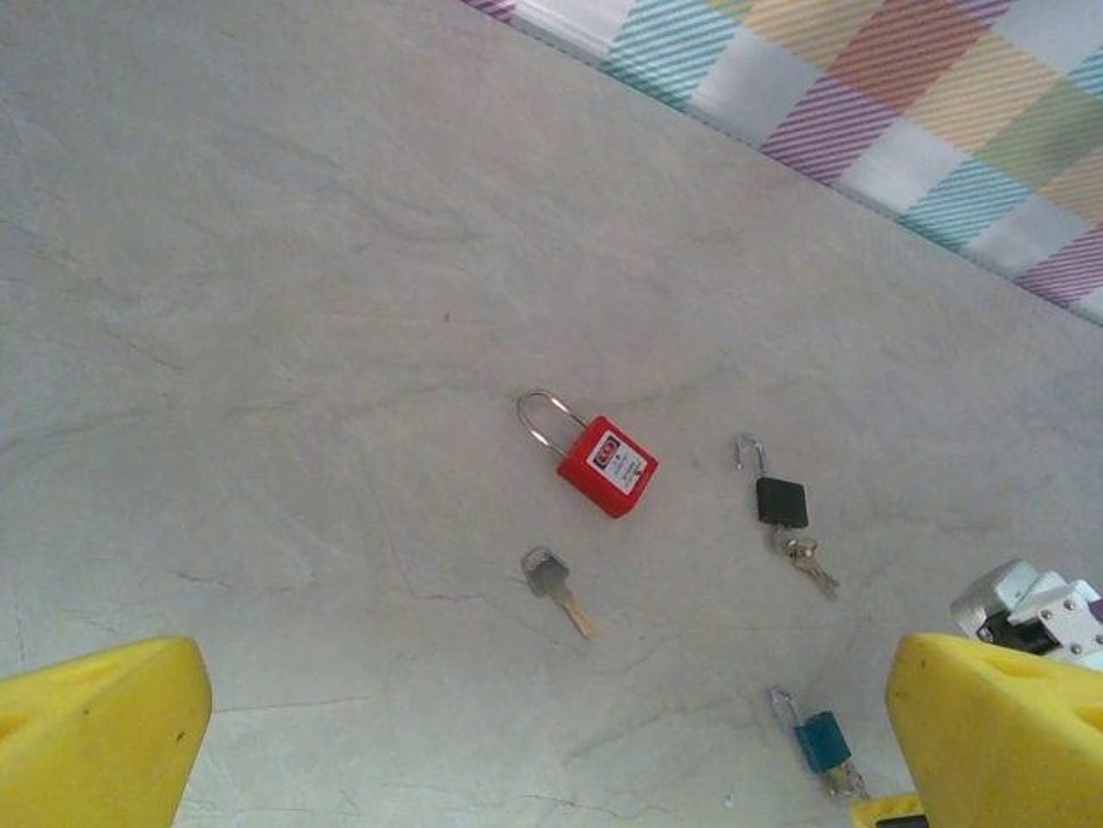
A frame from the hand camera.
Prompt: Which way would a fan aimed from the red padlock at pixel (x=607, y=464) at the small black padlock at pixel (x=783, y=508) push the air, right or left as seen by the camera?
Options: left | right
Response: right

Prompt: A gripper sweeps horizontally across the image from the left edge to the right edge. Which does it pass first, the small black padlock at pixel (x=783, y=508) or the key at pixel (x=545, y=573)?
Options: the small black padlock | the key
Response: the key

